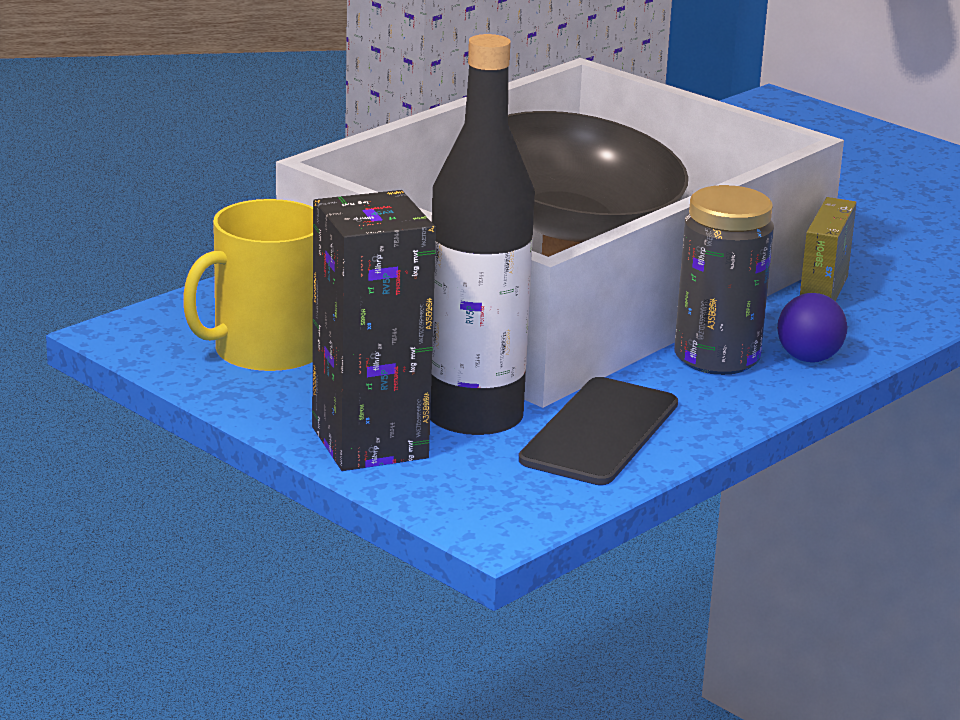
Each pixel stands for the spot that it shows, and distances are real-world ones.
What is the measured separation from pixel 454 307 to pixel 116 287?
228.7 centimetres

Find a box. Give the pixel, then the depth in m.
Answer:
[828, 248], 1.942 m

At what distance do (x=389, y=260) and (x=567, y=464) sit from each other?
20.7 cm

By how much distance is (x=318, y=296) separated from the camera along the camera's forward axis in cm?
168.3

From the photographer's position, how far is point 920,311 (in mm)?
1980

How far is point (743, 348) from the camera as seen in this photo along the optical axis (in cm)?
184.2

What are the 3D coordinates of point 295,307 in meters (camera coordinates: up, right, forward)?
(0.042, -0.146, 1.813)

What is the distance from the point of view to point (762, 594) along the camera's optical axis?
9.001 ft

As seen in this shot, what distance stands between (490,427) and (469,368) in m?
0.053

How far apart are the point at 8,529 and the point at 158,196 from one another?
48.52 inches

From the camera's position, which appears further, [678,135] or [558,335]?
[678,135]

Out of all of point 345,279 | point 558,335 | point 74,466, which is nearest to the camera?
point 345,279

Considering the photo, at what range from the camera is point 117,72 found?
4.897m

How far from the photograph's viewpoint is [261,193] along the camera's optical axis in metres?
4.313

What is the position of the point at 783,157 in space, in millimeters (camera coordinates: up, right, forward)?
(174, 261, 1966)

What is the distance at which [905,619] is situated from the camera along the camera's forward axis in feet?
8.517

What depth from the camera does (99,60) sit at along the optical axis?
4.962m

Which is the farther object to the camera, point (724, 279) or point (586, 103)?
point (586, 103)
